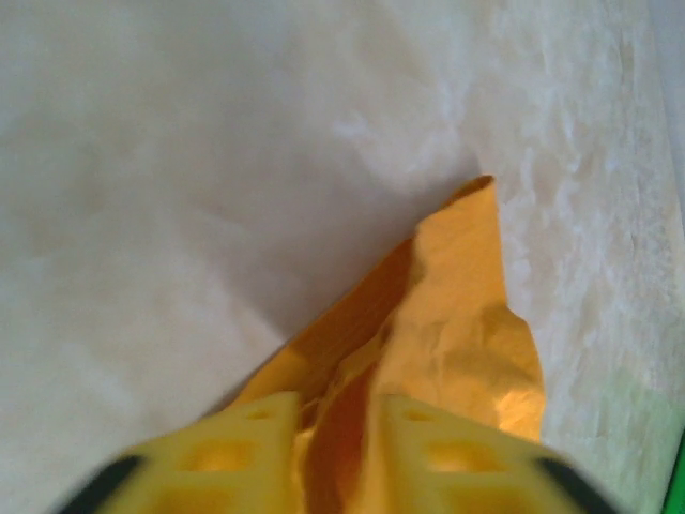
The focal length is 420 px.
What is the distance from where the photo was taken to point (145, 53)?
0.116 metres

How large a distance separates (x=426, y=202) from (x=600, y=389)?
290mm

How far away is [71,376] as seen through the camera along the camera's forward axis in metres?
0.114

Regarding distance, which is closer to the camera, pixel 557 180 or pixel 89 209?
pixel 89 209

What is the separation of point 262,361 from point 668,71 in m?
0.455

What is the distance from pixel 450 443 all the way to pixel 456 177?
0.159 meters

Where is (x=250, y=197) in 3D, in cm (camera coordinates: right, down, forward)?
(-2.8, -2.1, 14.1)

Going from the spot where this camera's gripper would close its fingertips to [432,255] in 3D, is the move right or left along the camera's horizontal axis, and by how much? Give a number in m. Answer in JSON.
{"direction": "right", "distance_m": 0.041}

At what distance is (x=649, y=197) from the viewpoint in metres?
0.383

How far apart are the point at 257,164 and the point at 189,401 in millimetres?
81

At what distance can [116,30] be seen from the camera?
0.112 m

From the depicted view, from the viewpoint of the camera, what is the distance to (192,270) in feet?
0.433

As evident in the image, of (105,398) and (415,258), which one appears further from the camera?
(415,258)

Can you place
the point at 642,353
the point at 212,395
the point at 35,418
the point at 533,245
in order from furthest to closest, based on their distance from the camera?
the point at 642,353, the point at 533,245, the point at 212,395, the point at 35,418

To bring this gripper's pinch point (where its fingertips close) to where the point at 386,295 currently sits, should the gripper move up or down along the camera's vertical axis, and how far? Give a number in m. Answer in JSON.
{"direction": "up", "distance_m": 0.021}

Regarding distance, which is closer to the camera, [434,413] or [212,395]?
[434,413]

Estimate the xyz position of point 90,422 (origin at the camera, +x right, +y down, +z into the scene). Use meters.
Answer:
(-0.070, 0.046, 0.119)

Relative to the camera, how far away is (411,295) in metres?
0.168

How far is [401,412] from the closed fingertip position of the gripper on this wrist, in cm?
1.8

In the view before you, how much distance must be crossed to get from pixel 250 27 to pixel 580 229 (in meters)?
0.270

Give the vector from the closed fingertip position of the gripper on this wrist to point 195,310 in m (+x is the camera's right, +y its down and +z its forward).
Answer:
(-0.045, -0.019, 0.040)

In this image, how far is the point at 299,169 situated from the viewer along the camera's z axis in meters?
0.152

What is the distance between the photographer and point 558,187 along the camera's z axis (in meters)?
0.273

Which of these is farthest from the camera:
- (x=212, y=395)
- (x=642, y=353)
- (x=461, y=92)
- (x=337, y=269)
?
(x=642, y=353)

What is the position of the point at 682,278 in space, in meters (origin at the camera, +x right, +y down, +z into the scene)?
(0.405, 0.021, 0.486)

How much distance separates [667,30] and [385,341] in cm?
41.6

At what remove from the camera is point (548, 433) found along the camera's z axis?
30.9cm
